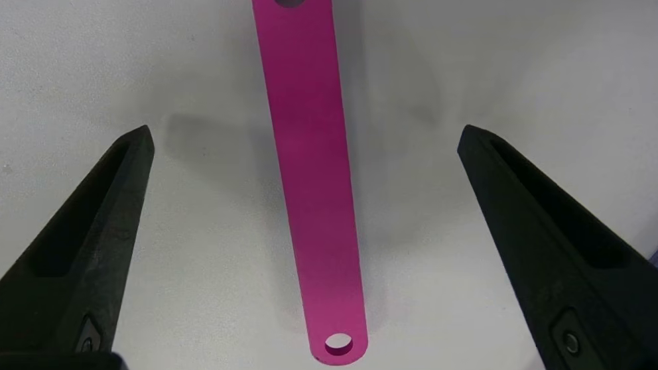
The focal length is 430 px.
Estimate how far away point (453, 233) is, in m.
0.144
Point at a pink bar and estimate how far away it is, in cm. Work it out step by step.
Pixel: (297, 44)
Edge pixels: (278, 160), (347, 153)
Span in pixels = sqrt((347 - 278)^2 + (160 - 153)^2) = 69 px
Physical span: about 1.9 cm
Distance = focal length * physical span / span in pixels = 430 * 1.9 / 69 = 11.8 cm
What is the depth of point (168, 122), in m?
0.130
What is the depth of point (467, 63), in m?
0.126
